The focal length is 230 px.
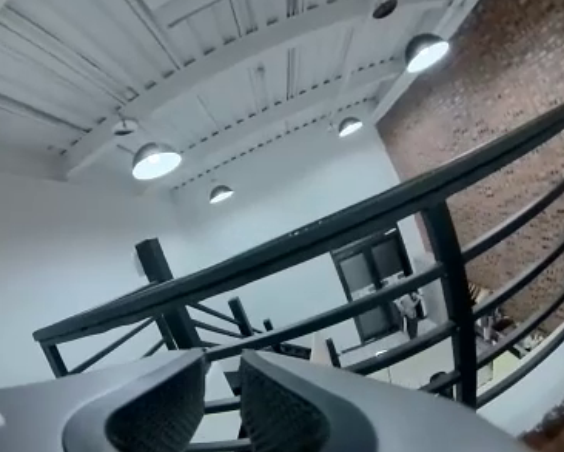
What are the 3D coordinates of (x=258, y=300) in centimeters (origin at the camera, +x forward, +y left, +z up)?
(577.0, 56.9, -189.4)

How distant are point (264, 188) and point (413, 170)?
3.62 meters

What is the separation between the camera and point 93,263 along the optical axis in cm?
230.7

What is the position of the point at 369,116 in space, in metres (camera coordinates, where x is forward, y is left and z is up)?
(5.904, -2.368, 2.838)

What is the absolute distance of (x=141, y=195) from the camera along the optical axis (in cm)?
396.1

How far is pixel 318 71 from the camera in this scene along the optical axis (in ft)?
11.78

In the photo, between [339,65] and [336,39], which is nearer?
[336,39]

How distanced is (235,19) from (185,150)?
2703 millimetres

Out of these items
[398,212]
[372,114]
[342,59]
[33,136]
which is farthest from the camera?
[372,114]

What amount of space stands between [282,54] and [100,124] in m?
2.54

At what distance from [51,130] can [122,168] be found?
69.03 inches

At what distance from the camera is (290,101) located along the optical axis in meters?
4.08

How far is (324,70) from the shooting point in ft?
11.87

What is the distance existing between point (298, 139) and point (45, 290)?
19.184 ft

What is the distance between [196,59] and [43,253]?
274.0cm

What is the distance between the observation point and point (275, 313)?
18.975ft

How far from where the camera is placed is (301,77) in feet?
11.68

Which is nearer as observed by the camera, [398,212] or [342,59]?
[398,212]

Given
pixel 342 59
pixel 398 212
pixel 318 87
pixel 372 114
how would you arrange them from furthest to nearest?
1. pixel 372 114
2. pixel 318 87
3. pixel 342 59
4. pixel 398 212

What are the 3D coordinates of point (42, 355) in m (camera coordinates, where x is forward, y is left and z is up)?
(1.227, 2.125, -1.226)

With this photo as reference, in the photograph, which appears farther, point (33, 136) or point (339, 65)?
point (339, 65)

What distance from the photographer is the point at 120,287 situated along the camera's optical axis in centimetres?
266.4

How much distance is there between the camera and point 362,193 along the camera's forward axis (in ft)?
19.55
